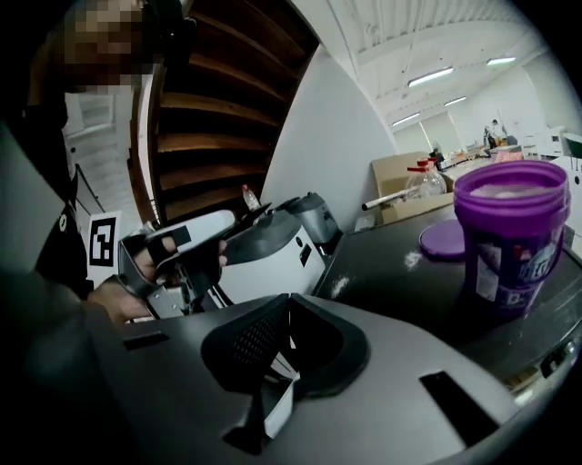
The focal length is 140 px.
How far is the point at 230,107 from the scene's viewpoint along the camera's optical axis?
814mm

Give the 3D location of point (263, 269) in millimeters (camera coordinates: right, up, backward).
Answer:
(-93, -139, -435)

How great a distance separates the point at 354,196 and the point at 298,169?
0.678 meters

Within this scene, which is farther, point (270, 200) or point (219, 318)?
point (270, 200)

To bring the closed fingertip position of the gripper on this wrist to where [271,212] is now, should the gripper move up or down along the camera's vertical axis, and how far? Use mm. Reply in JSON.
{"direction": "up", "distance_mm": 115}

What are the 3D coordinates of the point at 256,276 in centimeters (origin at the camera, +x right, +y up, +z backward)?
(-11.4, -16.4, -43.1)

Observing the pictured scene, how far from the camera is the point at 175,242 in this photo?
4.51 inches

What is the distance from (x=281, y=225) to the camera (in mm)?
558

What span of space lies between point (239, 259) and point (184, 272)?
0.284 m

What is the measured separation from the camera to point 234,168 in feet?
4.238

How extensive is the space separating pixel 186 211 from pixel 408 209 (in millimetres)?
1608

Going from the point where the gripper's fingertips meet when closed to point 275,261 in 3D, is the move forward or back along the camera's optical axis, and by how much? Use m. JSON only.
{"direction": "forward", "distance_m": 0.351}

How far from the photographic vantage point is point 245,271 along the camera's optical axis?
42.7 cm

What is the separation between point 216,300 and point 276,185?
1.453 metres

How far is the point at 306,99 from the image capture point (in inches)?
43.27

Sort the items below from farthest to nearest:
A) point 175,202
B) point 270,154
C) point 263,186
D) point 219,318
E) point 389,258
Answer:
1. point 263,186
2. point 270,154
3. point 175,202
4. point 389,258
5. point 219,318

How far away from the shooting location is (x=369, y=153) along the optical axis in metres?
1.114

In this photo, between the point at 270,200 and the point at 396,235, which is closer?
the point at 396,235

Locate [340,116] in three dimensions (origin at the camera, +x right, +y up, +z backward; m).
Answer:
(0.473, 1.066, -1.070)

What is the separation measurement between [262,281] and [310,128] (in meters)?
1.465

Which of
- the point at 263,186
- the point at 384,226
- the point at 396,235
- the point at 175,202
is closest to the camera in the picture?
the point at 396,235

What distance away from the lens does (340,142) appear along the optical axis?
1180mm

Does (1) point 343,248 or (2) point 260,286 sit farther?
(1) point 343,248

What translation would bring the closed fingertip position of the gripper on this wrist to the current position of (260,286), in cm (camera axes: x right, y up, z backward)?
(-9.7, -14.7, -32.6)

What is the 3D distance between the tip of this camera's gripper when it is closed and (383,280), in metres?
0.272

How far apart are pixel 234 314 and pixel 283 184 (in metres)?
1.678

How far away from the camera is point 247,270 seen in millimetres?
427
